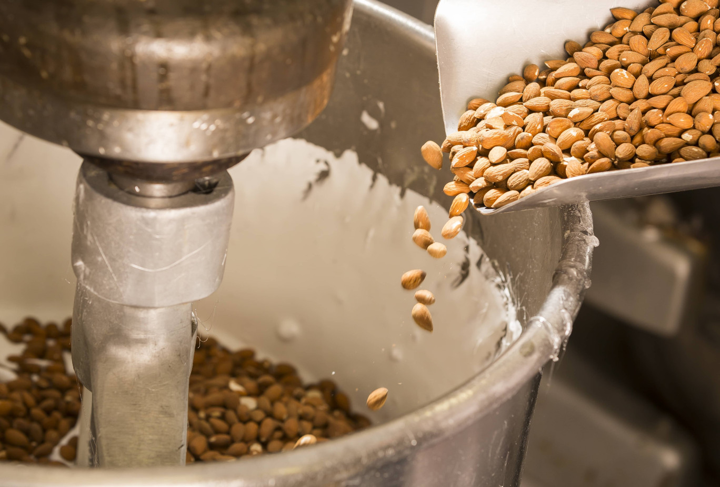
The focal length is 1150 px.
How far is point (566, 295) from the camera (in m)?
0.864
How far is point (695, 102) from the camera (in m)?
1.029
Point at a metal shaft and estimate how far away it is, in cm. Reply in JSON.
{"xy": [141, 309], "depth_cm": 87.2}
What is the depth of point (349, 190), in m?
1.300
